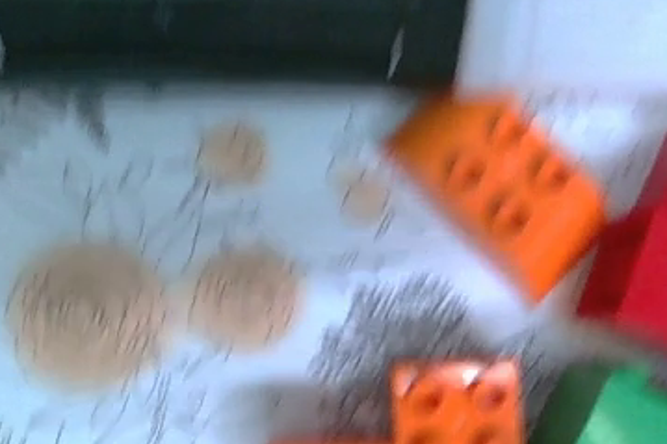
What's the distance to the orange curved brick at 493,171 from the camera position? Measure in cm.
18.7

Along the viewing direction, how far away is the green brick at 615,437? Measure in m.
0.173

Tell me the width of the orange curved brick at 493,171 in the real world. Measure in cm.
3.2

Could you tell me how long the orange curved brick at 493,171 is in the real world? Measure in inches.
2.2

